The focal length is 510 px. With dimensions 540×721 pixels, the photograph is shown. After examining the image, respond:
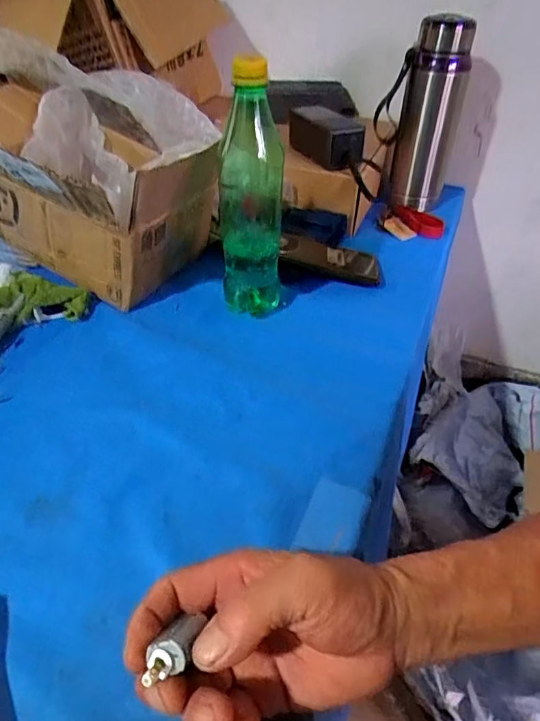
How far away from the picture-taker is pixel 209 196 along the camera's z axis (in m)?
0.575

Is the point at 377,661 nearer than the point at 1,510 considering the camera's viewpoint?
Yes

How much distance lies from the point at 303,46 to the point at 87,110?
513 millimetres

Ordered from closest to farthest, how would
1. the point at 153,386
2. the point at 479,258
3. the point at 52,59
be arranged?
the point at 153,386 → the point at 52,59 → the point at 479,258

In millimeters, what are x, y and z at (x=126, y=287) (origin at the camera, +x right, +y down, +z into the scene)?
(-150, -76, 530)

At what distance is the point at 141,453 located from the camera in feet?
1.331

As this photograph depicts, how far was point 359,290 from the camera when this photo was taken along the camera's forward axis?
590 millimetres

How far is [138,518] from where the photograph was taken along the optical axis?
1.186 ft

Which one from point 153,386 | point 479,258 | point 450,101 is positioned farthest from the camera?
point 479,258

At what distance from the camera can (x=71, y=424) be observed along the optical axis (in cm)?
43.1

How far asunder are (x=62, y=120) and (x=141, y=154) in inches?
3.69

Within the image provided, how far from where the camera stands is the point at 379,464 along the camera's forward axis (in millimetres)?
403

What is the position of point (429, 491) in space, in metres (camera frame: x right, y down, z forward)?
(0.308, 0.253, 0.981)

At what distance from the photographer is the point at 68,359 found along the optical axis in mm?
496

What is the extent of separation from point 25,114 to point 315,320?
0.410 m

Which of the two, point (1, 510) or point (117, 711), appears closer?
point (117, 711)

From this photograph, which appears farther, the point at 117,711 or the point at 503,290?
the point at 503,290

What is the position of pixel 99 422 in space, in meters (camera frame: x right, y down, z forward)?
(-0.145, 0.053, 0.433)

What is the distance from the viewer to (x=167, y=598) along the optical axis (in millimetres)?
267

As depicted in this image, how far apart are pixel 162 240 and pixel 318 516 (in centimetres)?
33.2

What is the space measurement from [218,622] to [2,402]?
1.016 feet

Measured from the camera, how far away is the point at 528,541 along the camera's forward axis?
0.971ft

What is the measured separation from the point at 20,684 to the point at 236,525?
0.152 meters
